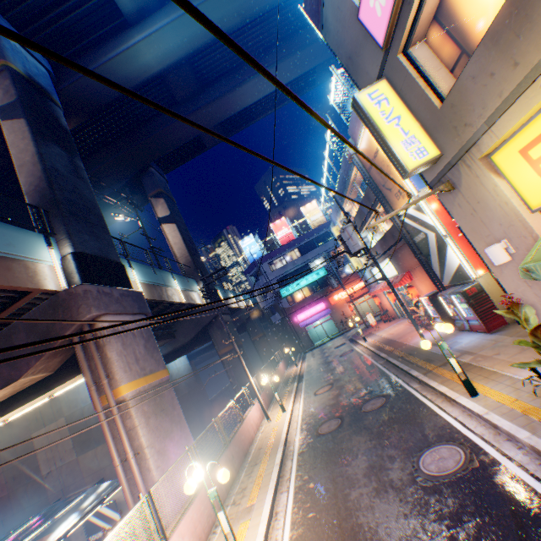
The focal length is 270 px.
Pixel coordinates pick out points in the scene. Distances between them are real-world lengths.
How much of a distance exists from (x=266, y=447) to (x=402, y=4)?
48.8ft

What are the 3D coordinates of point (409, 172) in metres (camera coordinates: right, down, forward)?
(3.29, -2.31, 6.39)

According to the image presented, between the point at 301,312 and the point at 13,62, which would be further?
the point at 301,312

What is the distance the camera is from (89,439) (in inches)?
775

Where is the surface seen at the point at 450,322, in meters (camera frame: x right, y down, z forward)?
(10.07, 2.90, 15.09)

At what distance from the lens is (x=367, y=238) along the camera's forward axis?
26125mm

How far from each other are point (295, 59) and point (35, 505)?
40.6 metres

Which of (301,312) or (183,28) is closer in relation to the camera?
(183,28)

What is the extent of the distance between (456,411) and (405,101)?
8626 mm

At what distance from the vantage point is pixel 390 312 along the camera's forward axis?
2739 cm

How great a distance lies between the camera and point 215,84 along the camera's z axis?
2384 centimetres

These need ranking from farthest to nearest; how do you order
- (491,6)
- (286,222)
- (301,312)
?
(286,222), (301,312), (491,6)

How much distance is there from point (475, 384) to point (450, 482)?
3816mm

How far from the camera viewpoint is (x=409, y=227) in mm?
14797

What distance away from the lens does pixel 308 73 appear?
92.0 feet

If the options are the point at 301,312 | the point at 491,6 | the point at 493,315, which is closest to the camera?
the point at 491,6

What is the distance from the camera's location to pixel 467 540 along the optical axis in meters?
4.46

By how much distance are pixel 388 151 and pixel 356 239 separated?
8.94 meters

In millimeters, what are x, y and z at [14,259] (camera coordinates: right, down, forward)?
(-8678, -387, 9180)

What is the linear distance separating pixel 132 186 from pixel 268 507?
2907 cm

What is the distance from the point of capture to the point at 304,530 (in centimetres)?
648

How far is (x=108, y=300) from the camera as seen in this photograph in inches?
441

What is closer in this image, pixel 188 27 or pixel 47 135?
pixel 47 135
